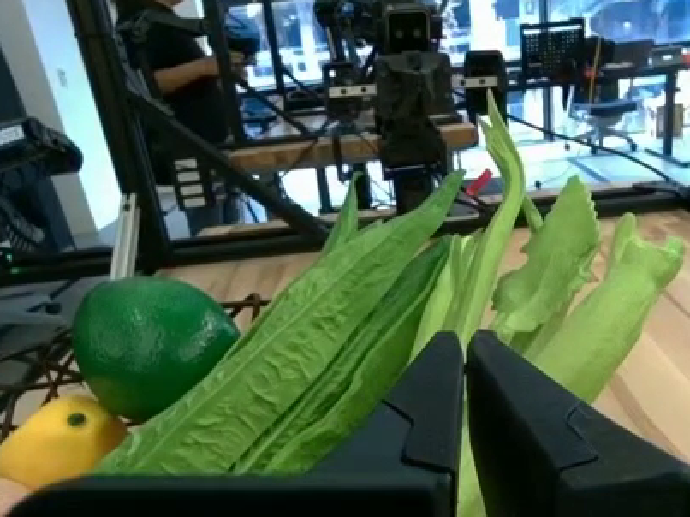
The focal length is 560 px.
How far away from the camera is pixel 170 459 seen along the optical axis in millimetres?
212

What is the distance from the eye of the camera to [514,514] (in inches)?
2.78

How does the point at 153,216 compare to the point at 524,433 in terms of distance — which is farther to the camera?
the point at 153,216

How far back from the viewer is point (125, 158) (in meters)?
0.828

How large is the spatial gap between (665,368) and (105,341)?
374mm

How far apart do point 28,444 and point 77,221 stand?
4099 millimetres

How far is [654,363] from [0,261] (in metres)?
0.896

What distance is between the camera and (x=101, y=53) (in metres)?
0.796

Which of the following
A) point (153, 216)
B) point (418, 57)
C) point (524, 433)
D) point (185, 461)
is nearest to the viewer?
point (524, 433)

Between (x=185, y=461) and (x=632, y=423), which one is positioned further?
(x=632, y=423)

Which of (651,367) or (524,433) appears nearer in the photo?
(524,433)

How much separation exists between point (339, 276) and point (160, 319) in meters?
0.090

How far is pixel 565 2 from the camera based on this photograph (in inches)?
152.15

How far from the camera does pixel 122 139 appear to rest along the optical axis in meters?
0.822

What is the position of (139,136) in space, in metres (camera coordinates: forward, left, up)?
(0.833, 0.285, 0.172)

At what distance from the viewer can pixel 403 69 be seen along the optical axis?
54.2cm

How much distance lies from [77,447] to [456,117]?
47.7cm

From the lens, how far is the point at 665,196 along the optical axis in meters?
0.771

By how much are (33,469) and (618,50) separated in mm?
4321

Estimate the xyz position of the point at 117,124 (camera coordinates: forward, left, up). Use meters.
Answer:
(0.817, 0.309, 0.185)

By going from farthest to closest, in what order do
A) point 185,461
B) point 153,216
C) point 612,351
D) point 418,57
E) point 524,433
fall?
point 153,216
point 418,57
point 185,461
point 612,351
point 524,433

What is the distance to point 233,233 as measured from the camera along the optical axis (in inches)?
34.03

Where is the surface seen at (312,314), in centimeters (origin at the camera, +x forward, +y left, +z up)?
(22.3, 1.2, -2.2)
